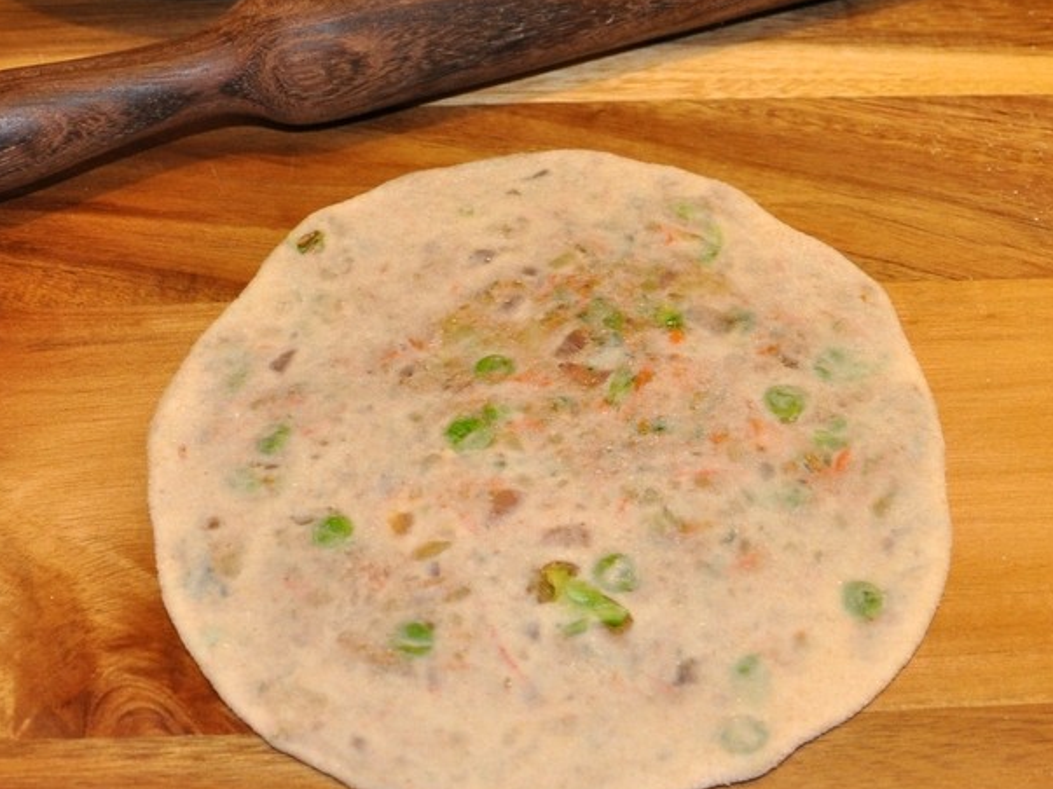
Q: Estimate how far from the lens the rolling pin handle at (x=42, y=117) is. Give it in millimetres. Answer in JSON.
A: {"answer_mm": 622}
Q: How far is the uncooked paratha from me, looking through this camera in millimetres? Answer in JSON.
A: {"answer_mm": 579}
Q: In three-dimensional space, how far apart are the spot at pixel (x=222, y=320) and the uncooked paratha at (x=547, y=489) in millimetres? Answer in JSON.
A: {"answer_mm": 100}
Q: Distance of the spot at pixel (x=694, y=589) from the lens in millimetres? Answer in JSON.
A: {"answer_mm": 565}
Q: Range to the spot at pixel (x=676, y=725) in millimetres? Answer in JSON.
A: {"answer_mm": 545}
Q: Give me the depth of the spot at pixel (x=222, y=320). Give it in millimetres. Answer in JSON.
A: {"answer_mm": 608}
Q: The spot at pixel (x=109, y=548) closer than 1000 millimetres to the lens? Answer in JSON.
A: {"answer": true}
